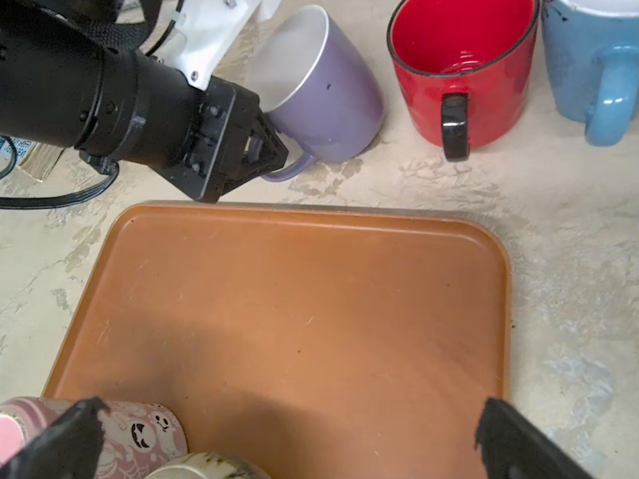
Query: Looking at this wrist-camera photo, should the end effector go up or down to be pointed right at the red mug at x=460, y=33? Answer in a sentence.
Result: Head up to aim at the red mug at x=460, y=33.
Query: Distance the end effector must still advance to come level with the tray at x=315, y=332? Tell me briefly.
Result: 0.153 m along the approach axis.
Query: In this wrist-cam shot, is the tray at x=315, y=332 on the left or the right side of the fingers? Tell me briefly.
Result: Going by the photo, right.
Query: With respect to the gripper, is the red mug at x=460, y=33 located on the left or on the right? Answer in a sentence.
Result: I'd say right.
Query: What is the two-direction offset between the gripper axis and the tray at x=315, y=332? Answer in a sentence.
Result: The in-plane displacement from the gripper axis to the tray at x=315, y=332 amounts to 0.020 m right and 0.118 m down.
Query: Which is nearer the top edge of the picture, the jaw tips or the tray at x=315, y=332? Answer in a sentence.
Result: The tray at x=315, y=332 is nearer the top of the picture than the jaw tips.
